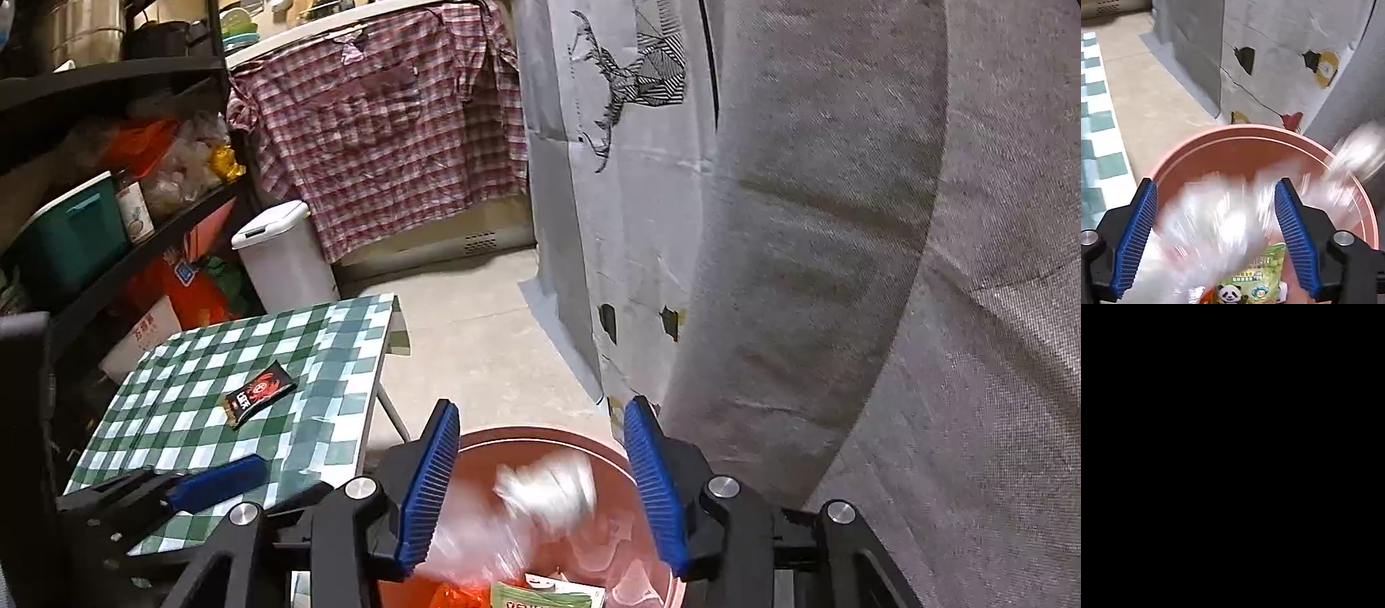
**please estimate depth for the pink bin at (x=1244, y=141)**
35.2cm

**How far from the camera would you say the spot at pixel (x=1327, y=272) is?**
7.1cm

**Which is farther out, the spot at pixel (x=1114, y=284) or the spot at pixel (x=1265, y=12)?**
The spot at pixel (x=1265, y=12)

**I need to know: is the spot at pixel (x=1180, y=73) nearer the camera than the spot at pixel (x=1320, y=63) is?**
No

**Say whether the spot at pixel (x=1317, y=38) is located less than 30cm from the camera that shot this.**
No

